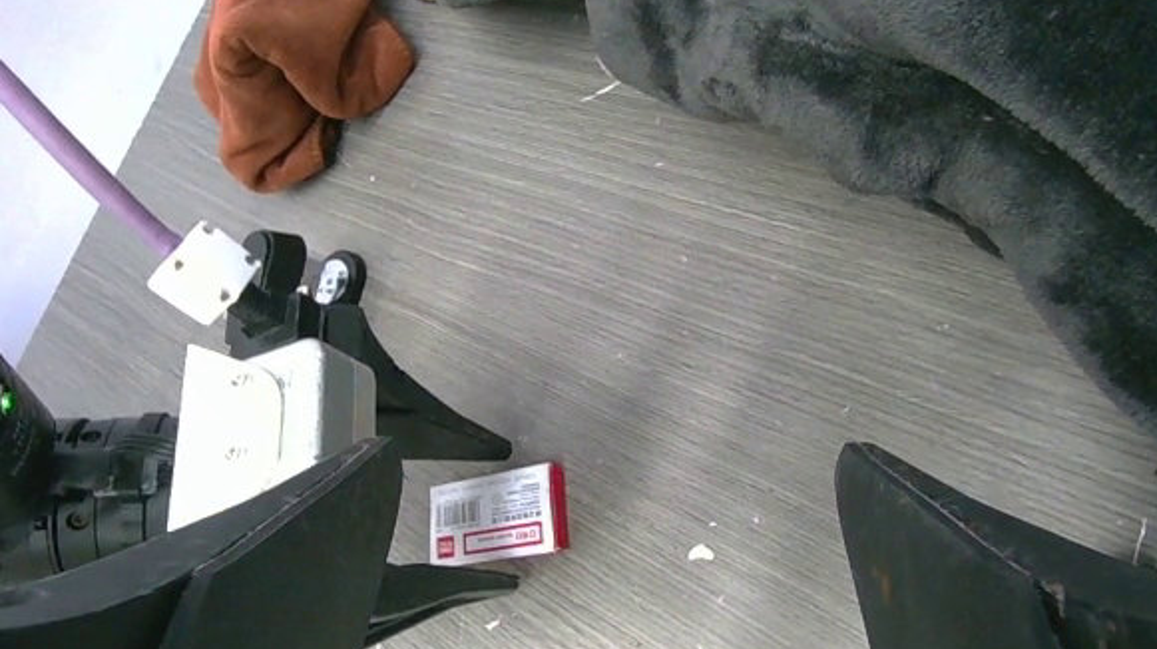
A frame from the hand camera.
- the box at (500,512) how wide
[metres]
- It measures about 0.039 m.
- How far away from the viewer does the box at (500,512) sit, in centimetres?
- Close to 36.5 cm.
